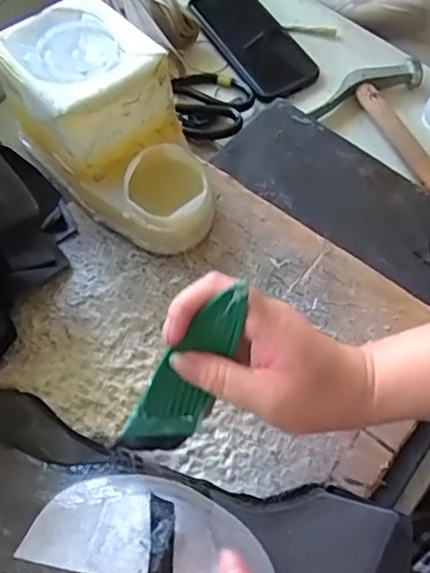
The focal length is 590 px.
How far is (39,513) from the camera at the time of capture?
36.1cm

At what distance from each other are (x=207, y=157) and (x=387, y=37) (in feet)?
0.91

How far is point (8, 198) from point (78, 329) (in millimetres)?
120

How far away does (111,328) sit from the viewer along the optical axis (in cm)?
47.3

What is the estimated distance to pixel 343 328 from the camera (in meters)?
0.48

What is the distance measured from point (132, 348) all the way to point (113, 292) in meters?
0.05

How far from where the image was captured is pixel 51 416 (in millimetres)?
435

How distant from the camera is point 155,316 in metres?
0.48

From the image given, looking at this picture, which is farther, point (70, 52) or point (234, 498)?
point (70, 52)

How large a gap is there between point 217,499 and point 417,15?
54.2 cm

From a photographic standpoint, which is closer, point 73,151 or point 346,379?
point 346,379

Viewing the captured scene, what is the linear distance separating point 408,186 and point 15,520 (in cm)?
42.4

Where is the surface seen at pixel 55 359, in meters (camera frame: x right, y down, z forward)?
(-0.124, 0.056, 0.460)

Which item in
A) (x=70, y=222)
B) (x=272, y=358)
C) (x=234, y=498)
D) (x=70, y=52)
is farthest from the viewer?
(x=70, y=222)

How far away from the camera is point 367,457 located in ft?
1.45

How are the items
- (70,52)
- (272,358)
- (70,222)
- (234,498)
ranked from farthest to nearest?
(70,222) → (70,52) → (234,498) → (272,358)

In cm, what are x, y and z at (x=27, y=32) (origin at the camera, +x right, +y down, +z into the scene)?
(-15.1, -20.6, 45.8)

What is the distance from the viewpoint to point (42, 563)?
341 mm

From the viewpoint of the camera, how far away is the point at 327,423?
13.40 inches

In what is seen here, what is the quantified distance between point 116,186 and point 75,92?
3.58 inches

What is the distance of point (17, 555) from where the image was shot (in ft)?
1.13

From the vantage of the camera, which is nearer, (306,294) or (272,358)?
(272,358)

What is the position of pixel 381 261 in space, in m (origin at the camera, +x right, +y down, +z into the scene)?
(0.145, -0.023, 0.514)
